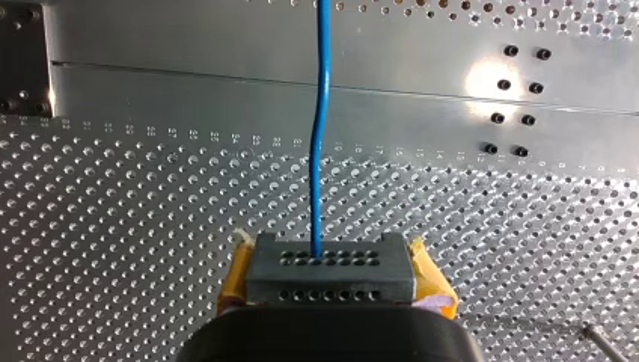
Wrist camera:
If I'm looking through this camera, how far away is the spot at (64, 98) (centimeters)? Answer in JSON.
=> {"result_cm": 42.5}
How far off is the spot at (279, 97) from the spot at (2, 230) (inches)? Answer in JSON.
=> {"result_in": 12.4}
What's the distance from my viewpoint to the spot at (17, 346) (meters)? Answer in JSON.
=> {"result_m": 0.507}
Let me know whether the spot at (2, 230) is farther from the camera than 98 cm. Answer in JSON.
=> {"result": false}
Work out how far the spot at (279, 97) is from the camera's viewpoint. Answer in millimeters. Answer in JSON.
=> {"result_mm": 425}
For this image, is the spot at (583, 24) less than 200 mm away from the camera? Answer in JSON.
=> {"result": false}
